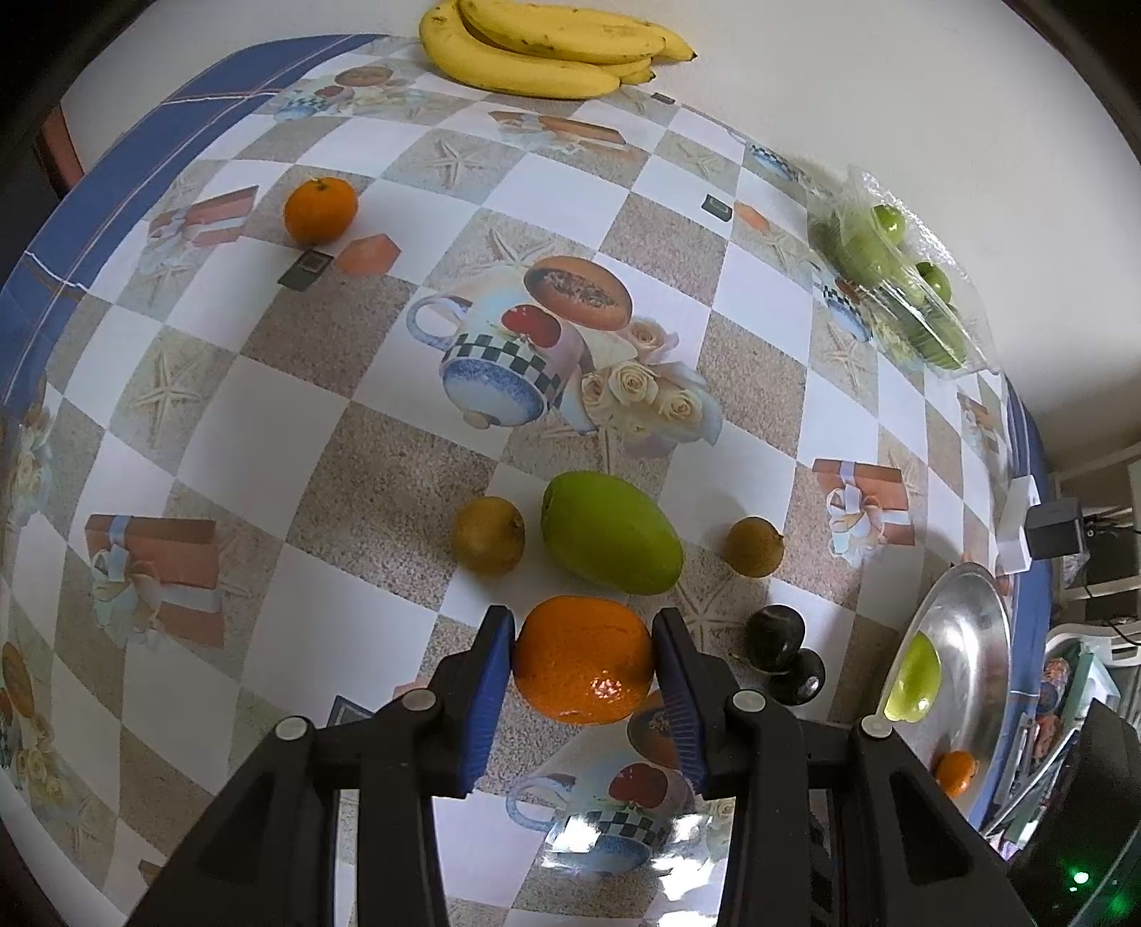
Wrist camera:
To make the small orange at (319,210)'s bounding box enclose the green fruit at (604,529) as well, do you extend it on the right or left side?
right

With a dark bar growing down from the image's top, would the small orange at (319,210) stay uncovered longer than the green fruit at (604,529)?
no

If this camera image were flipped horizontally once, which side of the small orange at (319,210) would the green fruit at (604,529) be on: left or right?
left

